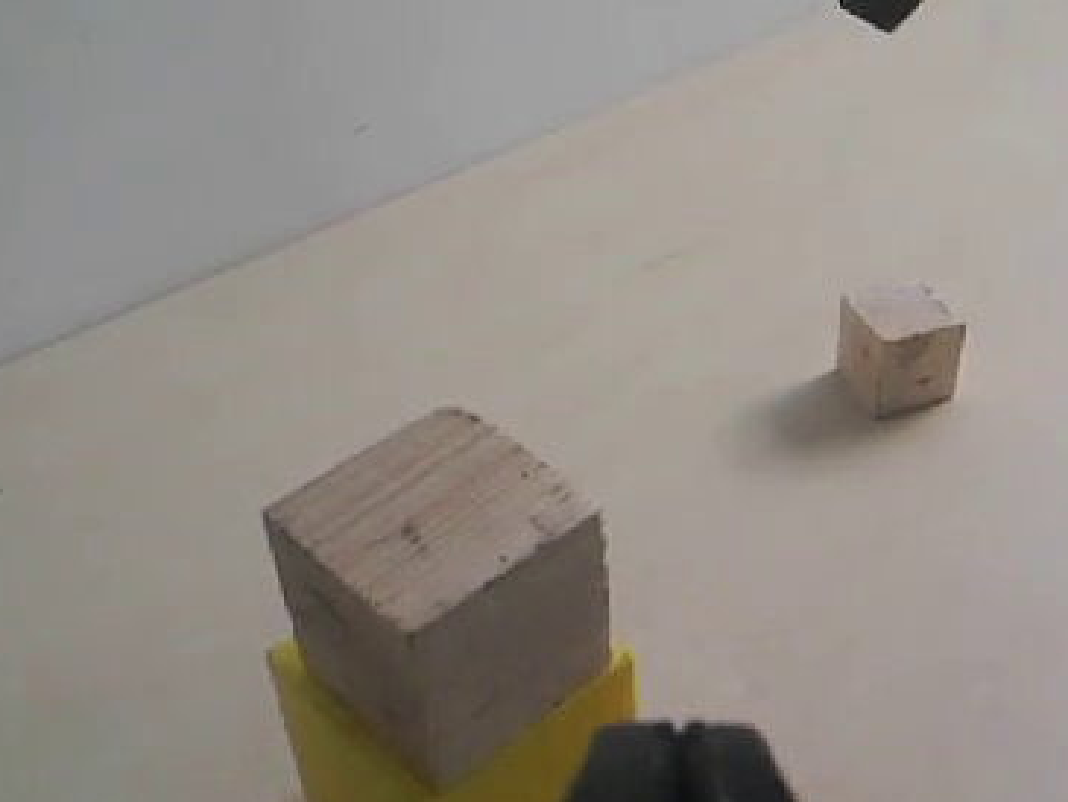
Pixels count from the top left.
From the lens, the small cube located at 899,335 is about 605 mm away.
To fit around the small cube located at 899,335, the fingers should spread 52 mm.
